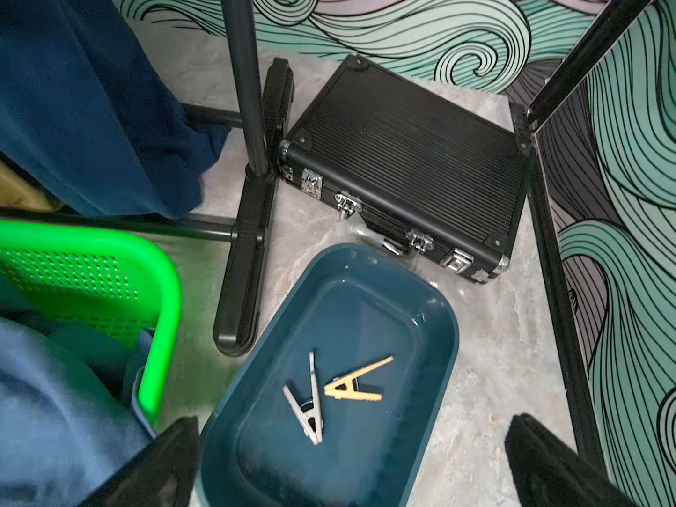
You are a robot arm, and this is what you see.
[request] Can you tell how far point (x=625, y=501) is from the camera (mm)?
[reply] 60 mm, roughly.
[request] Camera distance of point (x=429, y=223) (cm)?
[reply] It's 37.2 cm away.
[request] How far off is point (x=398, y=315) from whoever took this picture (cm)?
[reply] Around 37.9 cm.
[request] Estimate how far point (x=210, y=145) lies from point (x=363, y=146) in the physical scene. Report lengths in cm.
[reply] Looks like 20.1 cm.
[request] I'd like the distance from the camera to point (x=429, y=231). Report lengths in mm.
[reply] It's about 373 mm away.
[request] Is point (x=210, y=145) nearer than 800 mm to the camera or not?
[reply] Yes.
